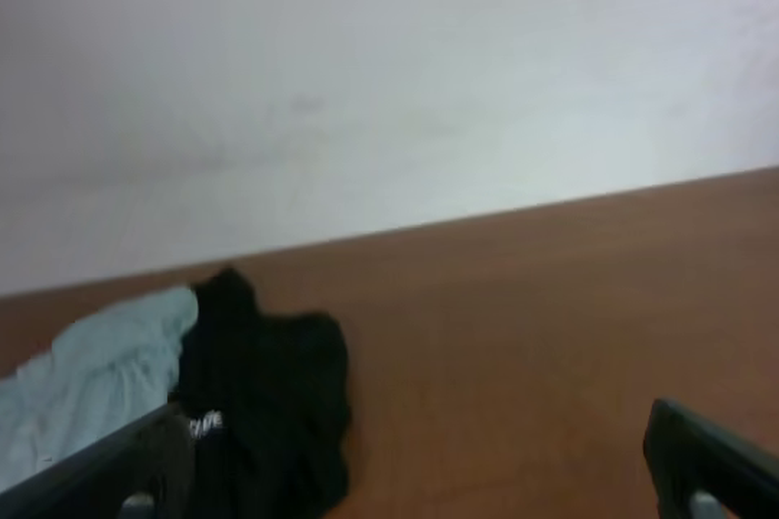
the light blue garment seen at (101, 379) horizontal side vs hand	left
the light blue garment seen at (101, 379) depth (from camera)	14 in
